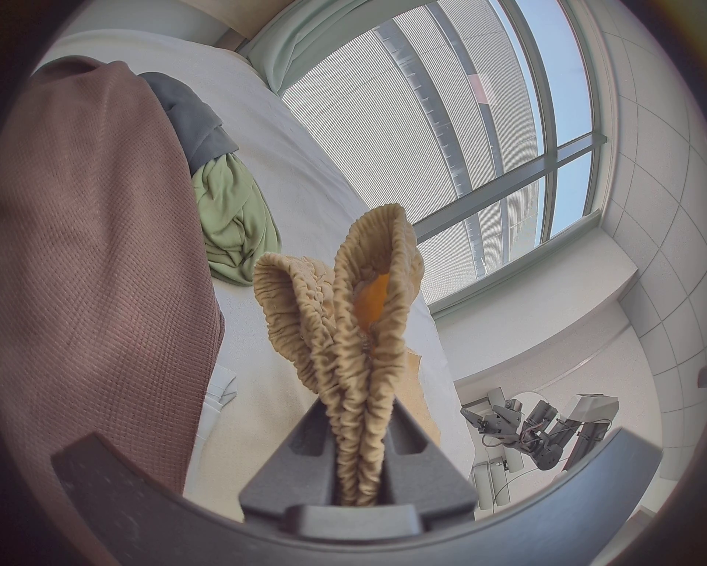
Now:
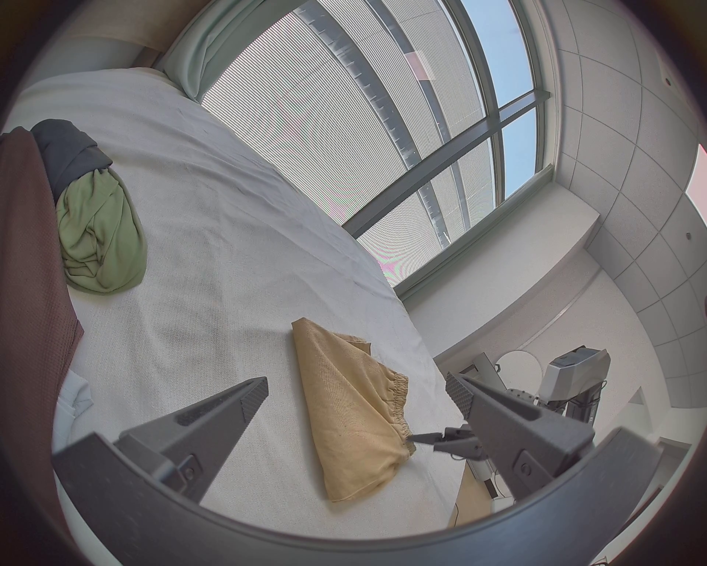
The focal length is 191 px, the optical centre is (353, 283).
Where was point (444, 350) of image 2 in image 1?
[462, 377]
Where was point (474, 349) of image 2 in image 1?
[491, 382]
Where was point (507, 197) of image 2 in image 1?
[552, 236]
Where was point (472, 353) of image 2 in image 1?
[488, 386]
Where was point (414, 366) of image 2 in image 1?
[442, 385]
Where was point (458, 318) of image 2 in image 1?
[482, 348]
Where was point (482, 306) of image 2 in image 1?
[508, 341]
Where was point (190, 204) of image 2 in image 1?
[298, 207]
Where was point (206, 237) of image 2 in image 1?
[314, 242]
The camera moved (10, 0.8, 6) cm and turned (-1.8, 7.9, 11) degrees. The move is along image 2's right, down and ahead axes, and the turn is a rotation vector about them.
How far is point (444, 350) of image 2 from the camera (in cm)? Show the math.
In image 1: (462, 377)
Lens distortion: too large to triangulate
Estimated depth ~ 182.6 cm
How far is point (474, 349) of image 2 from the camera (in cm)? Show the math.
In image 1: (491, 382)
Lens distortion: too large to triangulate
Estimated depth ~ 218.1 cm
